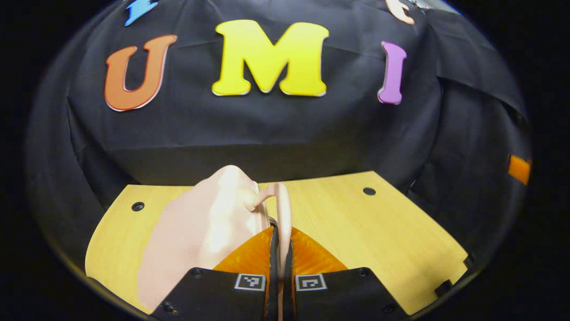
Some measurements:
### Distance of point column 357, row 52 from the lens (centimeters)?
41.9

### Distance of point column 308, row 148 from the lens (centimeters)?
54.2

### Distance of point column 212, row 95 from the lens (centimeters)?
40.5

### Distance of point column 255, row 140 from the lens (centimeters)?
48.9

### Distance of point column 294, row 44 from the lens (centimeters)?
37.9

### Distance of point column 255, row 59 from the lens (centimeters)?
38.2

